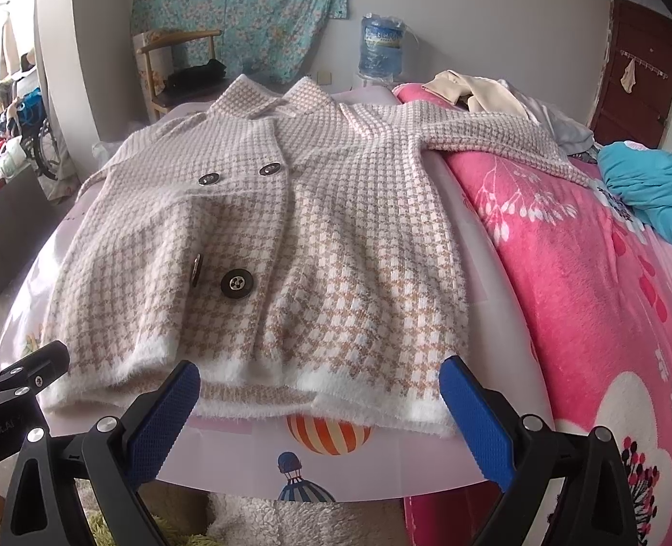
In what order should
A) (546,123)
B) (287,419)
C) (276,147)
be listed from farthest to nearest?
1. (546,123)
2. (276,147)
3. (287,419)

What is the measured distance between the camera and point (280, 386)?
0.18 m

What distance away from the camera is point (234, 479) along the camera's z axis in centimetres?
14.8

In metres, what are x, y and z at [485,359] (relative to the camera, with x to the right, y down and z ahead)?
(0.116, 0.065, 0.200)

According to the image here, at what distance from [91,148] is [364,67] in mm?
1639

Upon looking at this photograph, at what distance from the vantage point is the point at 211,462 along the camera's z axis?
0.500 ft

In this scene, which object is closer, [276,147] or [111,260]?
[111,260]

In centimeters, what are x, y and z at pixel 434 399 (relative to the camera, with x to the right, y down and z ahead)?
(6.6, 8.3, 17.5)

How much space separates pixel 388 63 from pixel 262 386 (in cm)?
180.8

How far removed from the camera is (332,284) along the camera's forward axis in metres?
0.23

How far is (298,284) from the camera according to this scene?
0.761 ft

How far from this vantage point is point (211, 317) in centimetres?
20.9

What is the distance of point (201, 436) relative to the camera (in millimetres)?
165

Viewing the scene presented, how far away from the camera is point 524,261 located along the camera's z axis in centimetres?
26.9

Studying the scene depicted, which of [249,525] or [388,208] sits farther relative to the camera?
[388,208]

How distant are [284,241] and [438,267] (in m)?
0.14

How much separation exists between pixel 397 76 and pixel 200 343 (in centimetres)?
183.6

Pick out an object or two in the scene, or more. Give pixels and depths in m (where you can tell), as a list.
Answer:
- black button (237, 282): 0.229 m
- pink blanket (562, 275): 0.235 m
- blue water jug (380, 46)
